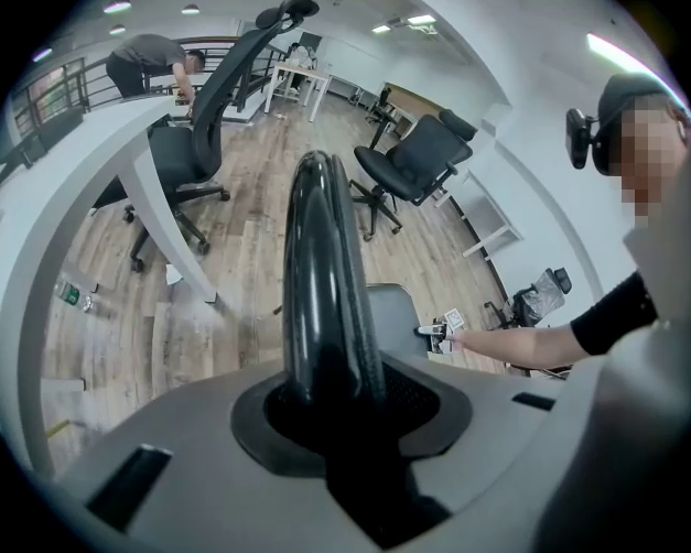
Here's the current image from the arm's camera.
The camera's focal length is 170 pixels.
[request] Pick the nearer of point (246, 295) and point (488, 267).
[reply] Point (246, 295)
[request] Check whether the distance from the camera to point (478, 317) exceeds 0.9 metres. True or false?
[reply] True
[request] How far away does point (257, 175) sit from the point where this was shot?
[reply] 1.09 metres
